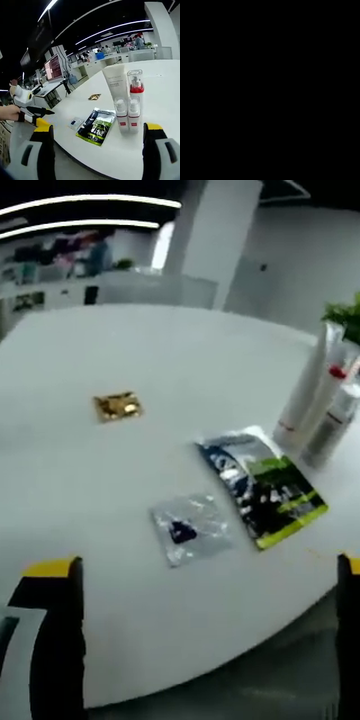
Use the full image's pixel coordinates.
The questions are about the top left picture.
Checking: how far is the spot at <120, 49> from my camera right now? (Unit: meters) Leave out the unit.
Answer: 2.872
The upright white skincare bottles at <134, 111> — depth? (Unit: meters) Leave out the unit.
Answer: 0.148
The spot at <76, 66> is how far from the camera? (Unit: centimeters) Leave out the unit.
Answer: 343.8
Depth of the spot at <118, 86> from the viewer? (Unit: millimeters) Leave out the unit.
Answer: 194
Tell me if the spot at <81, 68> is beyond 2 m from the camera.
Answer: Yep
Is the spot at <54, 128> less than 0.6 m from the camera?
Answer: Yep
